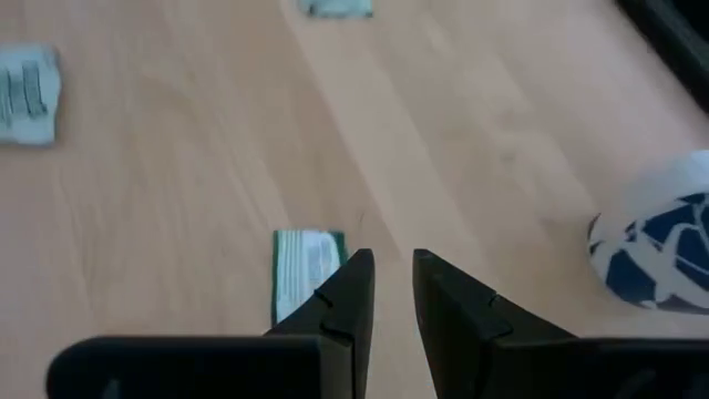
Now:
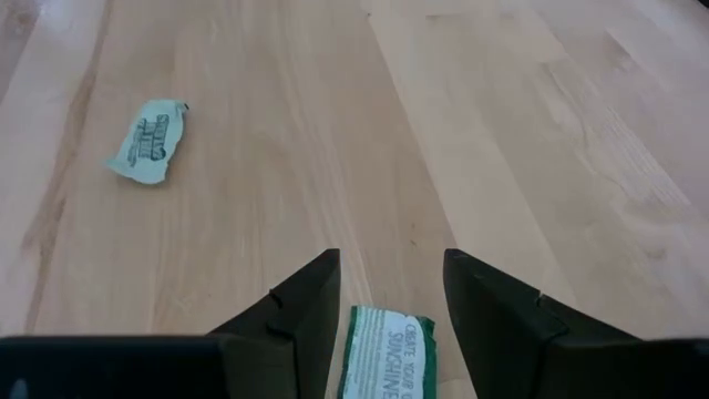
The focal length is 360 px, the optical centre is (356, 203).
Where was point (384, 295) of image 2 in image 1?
[300, 218]
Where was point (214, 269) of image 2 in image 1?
[135, 220]
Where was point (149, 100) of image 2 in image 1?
[2, 45]
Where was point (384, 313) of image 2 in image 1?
[302, 232]
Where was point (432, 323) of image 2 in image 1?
[342, 234]
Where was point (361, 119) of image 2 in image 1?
[257, 55]
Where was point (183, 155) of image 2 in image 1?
[66, 107]
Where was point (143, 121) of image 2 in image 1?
[6, 72]
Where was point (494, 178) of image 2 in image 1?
[385, 105]
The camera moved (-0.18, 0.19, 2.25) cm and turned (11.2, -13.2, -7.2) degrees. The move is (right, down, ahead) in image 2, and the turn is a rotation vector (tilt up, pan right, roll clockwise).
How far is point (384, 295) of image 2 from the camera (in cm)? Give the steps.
Same point in image 1: (300, 218)
Lens distortion: small
Corrected for the turn = (300, 218) rotated by (-11.2, 13.2, 7.2) degrees = (377, 288)
Shift in x = 377 - 384 = -7 px, too small to triangulate
Depth ≈ 16.1 cm
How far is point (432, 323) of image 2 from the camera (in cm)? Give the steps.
Same point in image 1: (342, 234)
Lens distortion: small
Corrected for the turn = (342, 234) rotated by (-11.2, 13.2, 7.2) degrees = (418, 312)
Shift in x = 418 - 432 = -14 px
Pixels from centre = 418 - 356 = 62 px
Depth = (focal length × move right - pixels from centre × move ahead) / shift = (360 × (-0.18) - 62 × 2.25) / (-14) = (-64.8 - 139.5) / (-14) = -204.3 / (-14) = 14.6 cm
